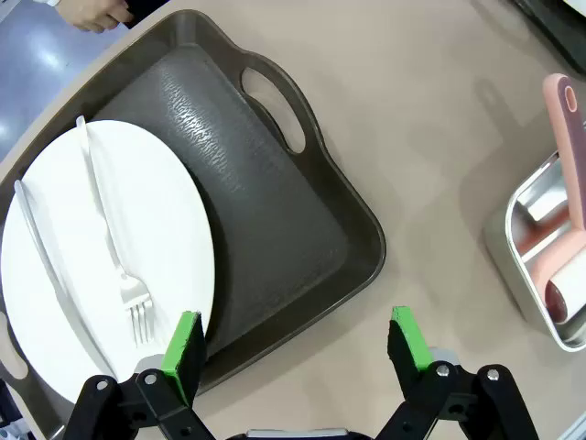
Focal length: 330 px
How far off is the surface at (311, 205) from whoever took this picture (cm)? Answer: 24.1
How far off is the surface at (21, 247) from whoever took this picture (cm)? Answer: 25.7
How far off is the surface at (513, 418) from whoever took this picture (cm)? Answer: 6.8
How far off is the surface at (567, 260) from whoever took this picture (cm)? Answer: 17.4
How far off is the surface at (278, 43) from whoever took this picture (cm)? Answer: 26.2
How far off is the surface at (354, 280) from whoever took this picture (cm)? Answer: 21.2
